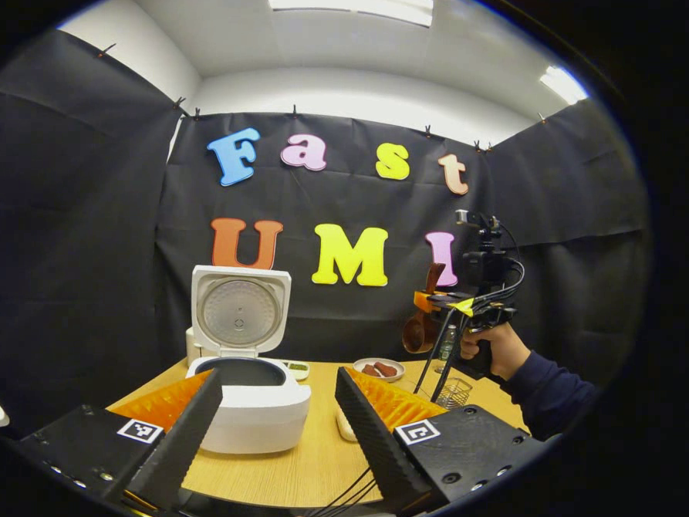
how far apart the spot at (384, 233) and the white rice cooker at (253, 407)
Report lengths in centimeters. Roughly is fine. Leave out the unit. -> 99
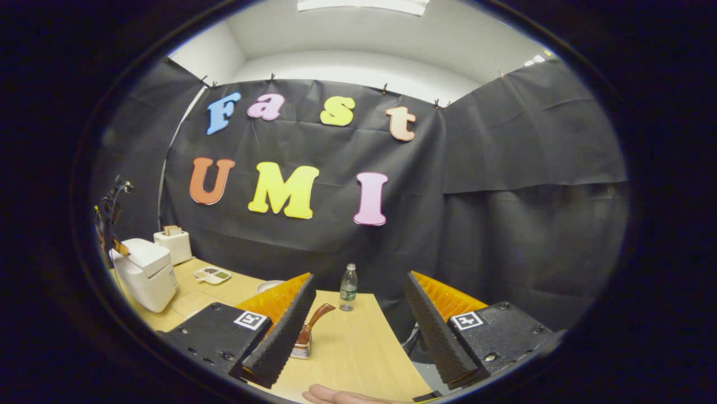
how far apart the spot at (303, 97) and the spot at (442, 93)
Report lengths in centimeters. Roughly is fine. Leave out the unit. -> 128
